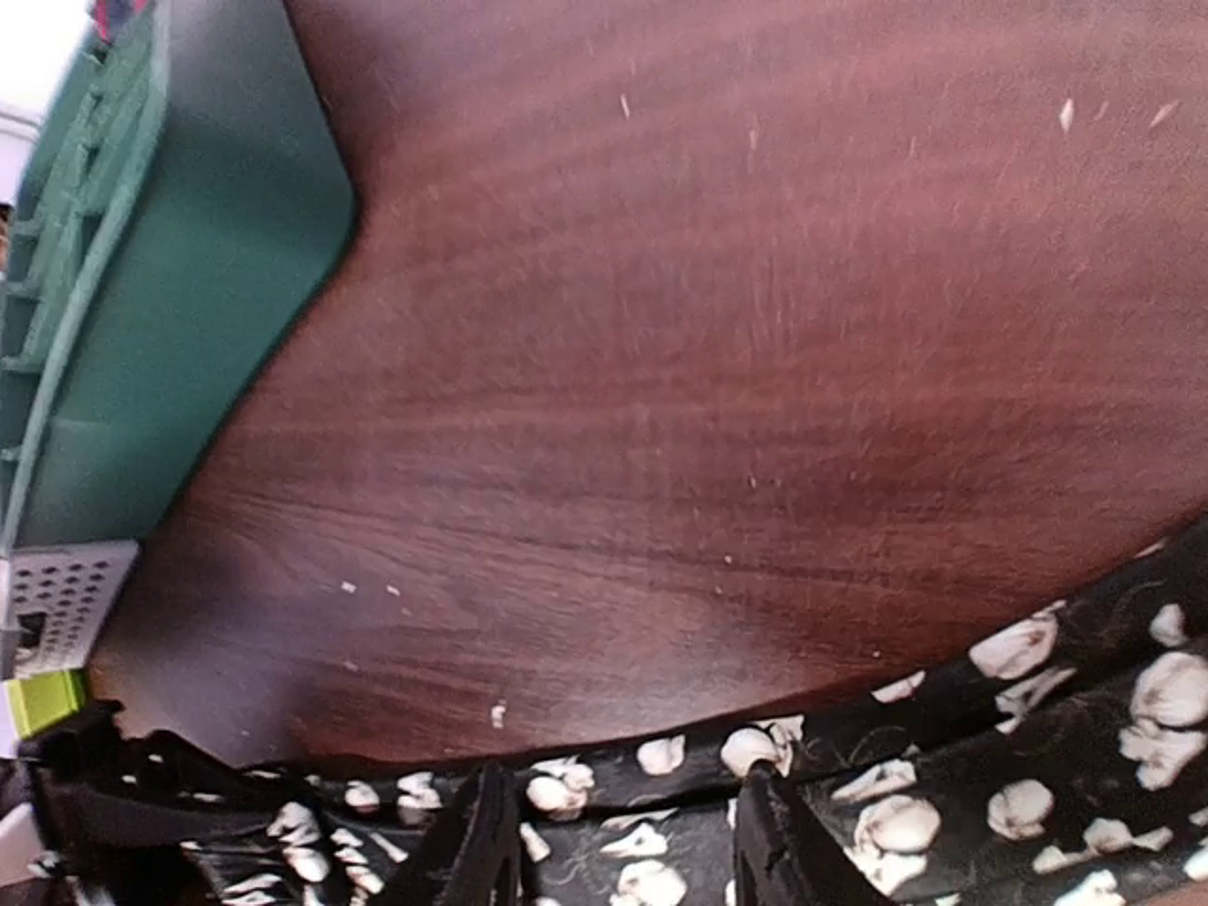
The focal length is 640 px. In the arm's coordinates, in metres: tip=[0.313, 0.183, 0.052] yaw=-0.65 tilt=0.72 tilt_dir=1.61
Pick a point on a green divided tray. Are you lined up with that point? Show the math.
Green divided tray: pixel (182, 218)
Spot straight below the gripper: (719, 720)
Offset right in the picture ≈ -0.116 m
Offset up in the picture ≈ 0.124 m
Picture right, in the arm's axes = (cos(yaw), sin(yaw)) = (cos(-0.65), sin(-0.65)) = (0.796, -0.605)
Picture up, in the arm's axes = (-sin(yaw), cos(yaw)) = (0.605, 0.796)
Move = offset right · picture right + offset up · picture up = -0.116 · (0.796, -0.605) + 0.124 · (0.605, 0.796) = (-0.017, 0.169) m
New position = tip + move = (0.313, 0.183) + (-0.017, 0.169) = (0.296, 0.352) m
Length of the move = √((-0.017)² + 0.169²) = 0.170 m
Lined up (within 0.02 m)? 0.170 ≥ 0.02, so no
